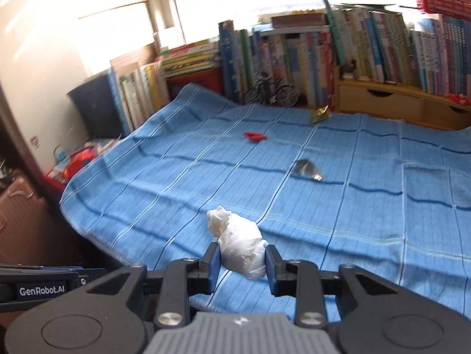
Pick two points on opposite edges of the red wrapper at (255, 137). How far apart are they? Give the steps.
Physical size ≈ 5.7 cm
Opposite edges: (243, 135), (266, 139)
Size in pixels = √((266 - 243)² + (139 - 135)²) = 23 px
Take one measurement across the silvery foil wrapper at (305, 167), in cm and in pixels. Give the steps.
Physical size ≈ 5.5 cm
Opposite edges: (293, 164), (321, 172)
Size in pixels = √((321 - 293)² + (172 - 164)²) = 29 px
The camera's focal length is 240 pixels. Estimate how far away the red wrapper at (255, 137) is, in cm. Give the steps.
Distance = focal length × physical size / size in pixels = 240 × 5.7 / 23 = 59.5 cm
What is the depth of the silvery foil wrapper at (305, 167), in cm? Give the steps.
Distance = focal length × physical size / size in pixels = 240 × 5.5 / 29 = 45.5 cm
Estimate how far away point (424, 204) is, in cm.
32.2
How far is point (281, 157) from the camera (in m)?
0.489
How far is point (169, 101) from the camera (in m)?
0.831
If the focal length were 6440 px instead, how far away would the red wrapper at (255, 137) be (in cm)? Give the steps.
Distance = focal length × physical size / size in pixels = 6440 × 5.7 / 23 = 1596.0 cm
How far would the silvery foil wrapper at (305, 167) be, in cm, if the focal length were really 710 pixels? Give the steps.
Distance = focal length × physical size / size in pixels = 710 × 5.5 / 29 = 134.7 cm
